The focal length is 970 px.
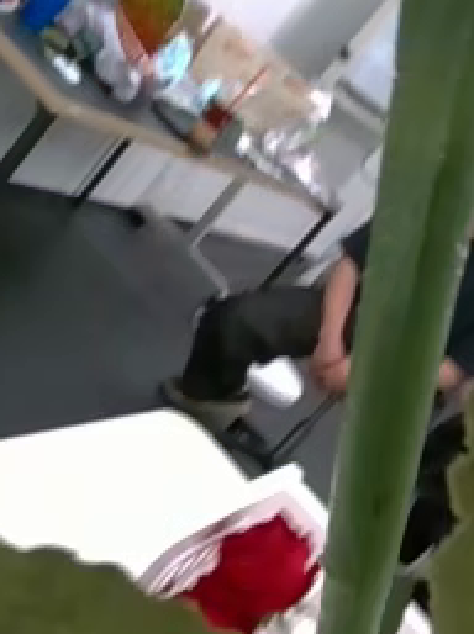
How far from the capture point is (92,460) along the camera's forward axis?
0.830 metres

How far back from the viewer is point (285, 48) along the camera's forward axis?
364.6cm

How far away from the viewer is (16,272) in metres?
2.865

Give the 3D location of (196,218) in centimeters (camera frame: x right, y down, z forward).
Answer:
(-17.7, -43.6, 434.9)

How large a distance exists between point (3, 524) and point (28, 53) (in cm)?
137.8

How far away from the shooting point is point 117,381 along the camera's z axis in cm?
276.7

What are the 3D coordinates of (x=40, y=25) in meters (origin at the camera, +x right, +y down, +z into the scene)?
(-0.412, -0.614, 2.082)

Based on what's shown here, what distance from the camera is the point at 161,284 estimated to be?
11.898 feet

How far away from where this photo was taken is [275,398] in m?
3.447

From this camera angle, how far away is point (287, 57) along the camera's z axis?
3711 millimetres

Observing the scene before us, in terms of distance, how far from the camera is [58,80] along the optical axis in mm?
1857

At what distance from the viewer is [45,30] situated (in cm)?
208.9

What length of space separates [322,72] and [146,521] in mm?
3338

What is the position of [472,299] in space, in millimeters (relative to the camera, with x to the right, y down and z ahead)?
(620, -44, 2526)
